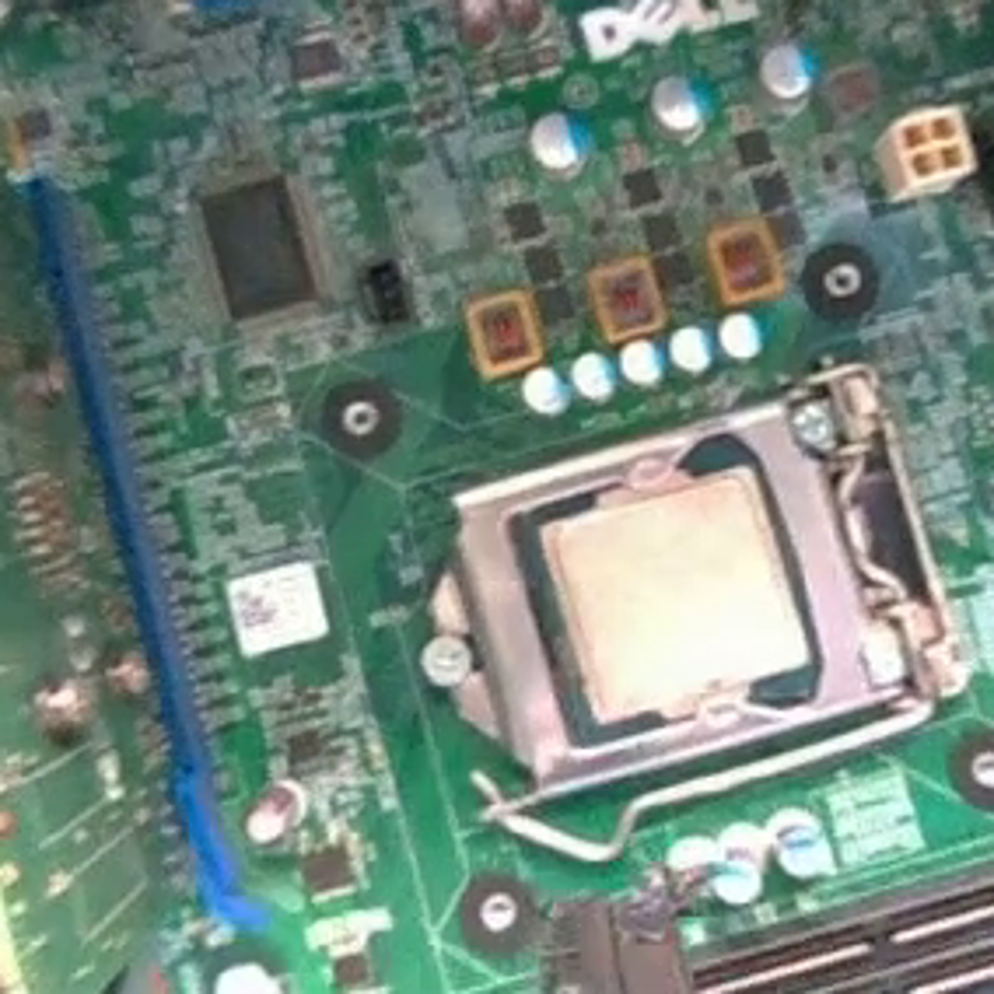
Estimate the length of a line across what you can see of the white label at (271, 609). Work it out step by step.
Physical span ≈ 1.3 cm
Endpoints: (235, 619), (320, 597)
Span in the image = √((320 - 235)² + (619 - 597)²) = 88 px
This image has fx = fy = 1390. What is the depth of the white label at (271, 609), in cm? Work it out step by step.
Distance = focal length · physical span / span in the image = 1390 · 1.3 / 88 = 20.5 cm
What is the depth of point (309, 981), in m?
0.203
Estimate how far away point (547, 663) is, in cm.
20.1
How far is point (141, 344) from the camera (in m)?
0.210
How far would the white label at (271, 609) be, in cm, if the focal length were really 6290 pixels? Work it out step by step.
Distance = focal length · physical span / span in the image = 6290 · 1.3 / 88 = 92.9 cm
